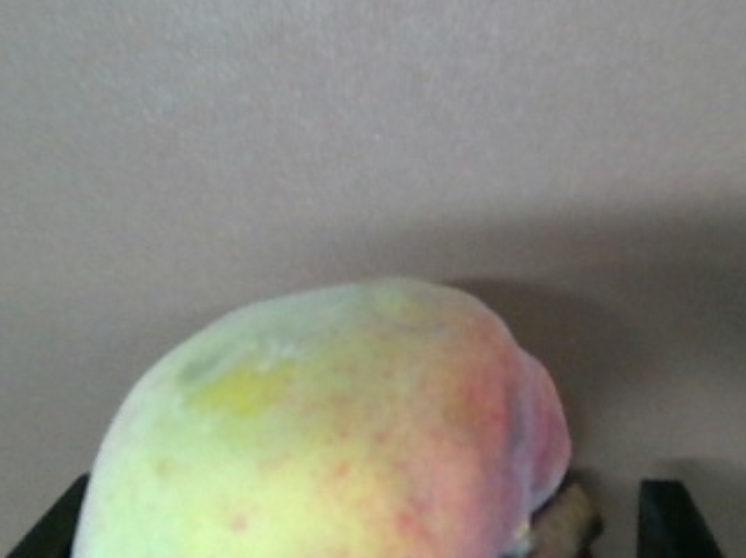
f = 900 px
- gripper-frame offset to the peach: 0.4 centimetres to the left; 3.2 centimetres up; 5.8 centimetres back
